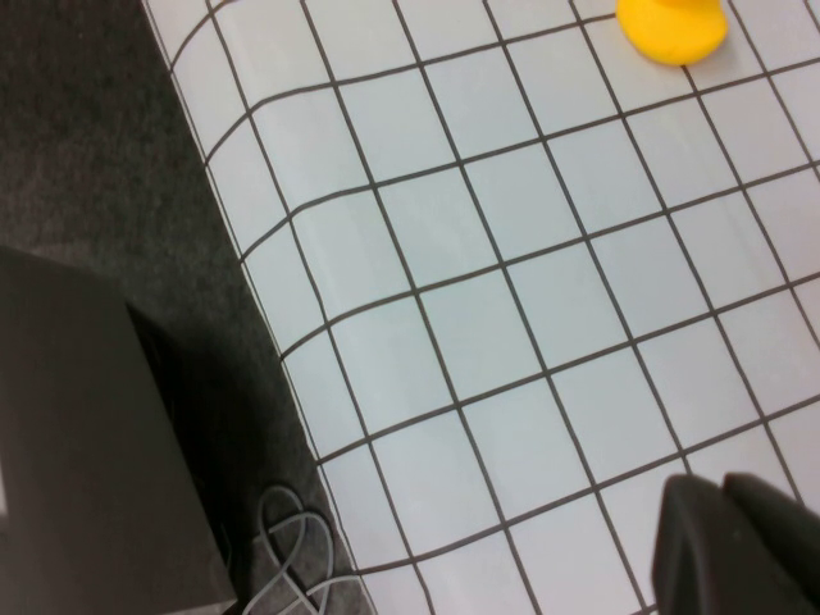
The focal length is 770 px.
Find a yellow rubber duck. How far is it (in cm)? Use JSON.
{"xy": [675, 32], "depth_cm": 35.6}
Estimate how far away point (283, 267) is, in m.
0.32
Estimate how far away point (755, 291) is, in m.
0.35
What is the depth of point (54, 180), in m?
0.84
